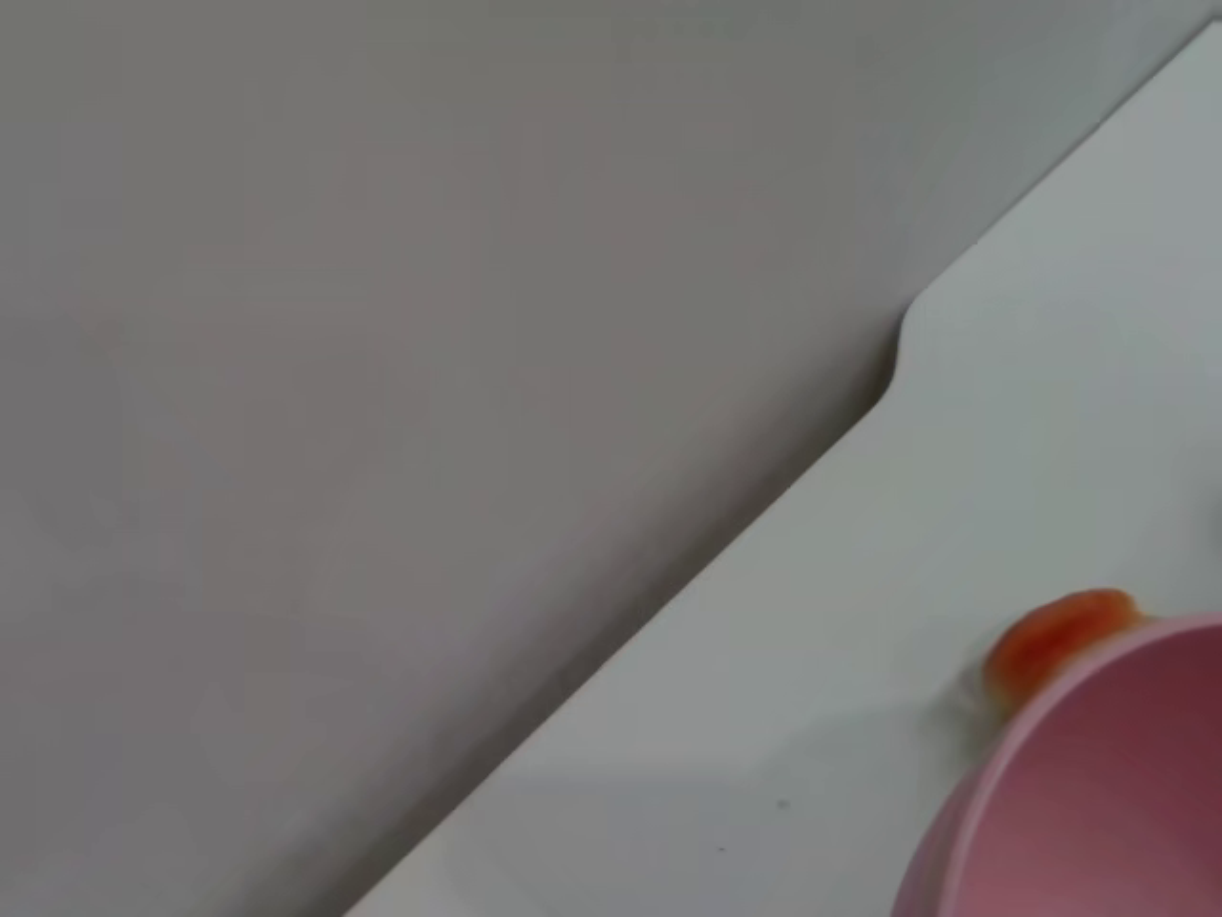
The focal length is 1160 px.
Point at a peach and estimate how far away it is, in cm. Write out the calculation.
Position in the image: (1062, 629)
Endpoints: (985, 687), (1121, 591)
Span in the image = sqrt((1121 - 985)^2 + (687 - 591)^2) = 166 px
True span: about 5.0 cm
Distance from the camera = focal length * true span / span in the image = 1160 * 5.0 / 166 = 34.9 cm
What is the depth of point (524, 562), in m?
0.388
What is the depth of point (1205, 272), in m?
0.464
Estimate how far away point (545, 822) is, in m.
0.379
